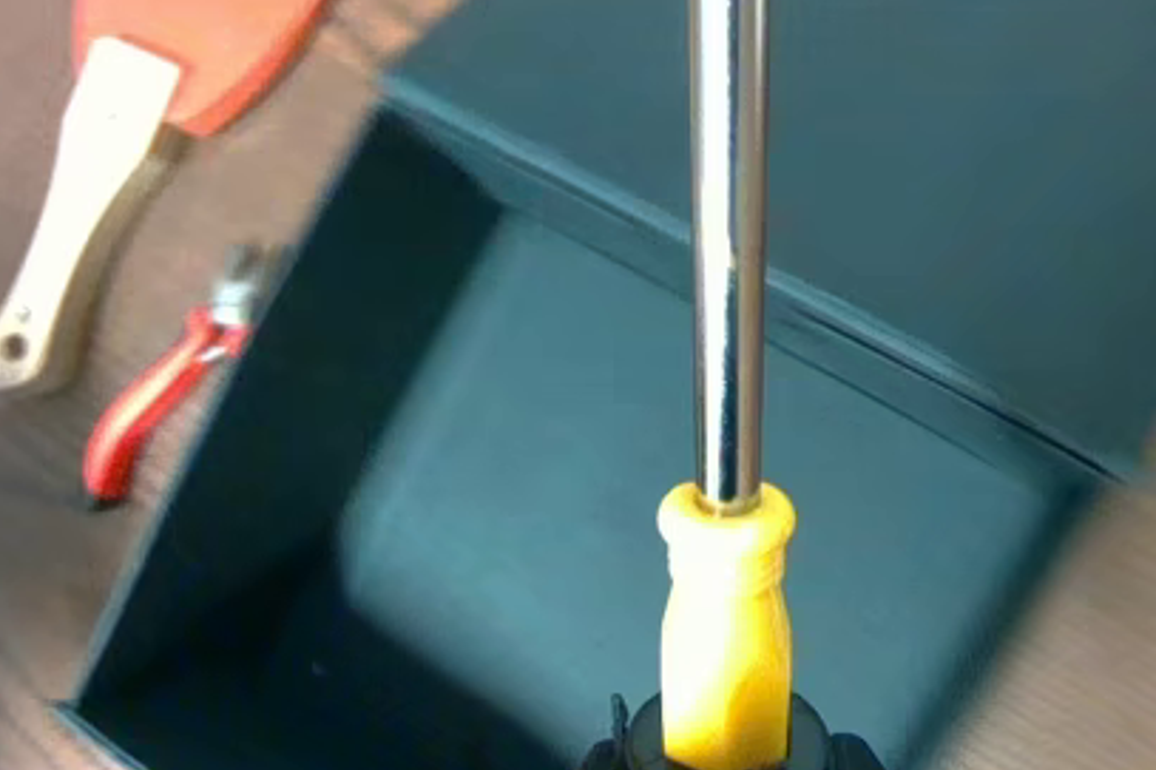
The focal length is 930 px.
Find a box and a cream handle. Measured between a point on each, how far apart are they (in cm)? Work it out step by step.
Box: at (379, 626), depth ≈ 30.5 cm
Cream handle: at (115, 143), depth ≈ 31.1 cm
Difference across the image ≈ 18.8 cm
Depth difference = 31.1 - 30.5 = 0.6 cm
Distance = sqrt(difference across the image^2 + depth difference^2) = sqrt(18.8^2 + 0.6^2) = 18.8 cm
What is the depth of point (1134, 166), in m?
0.221
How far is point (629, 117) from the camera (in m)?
0.221
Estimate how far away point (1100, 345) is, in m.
0.199
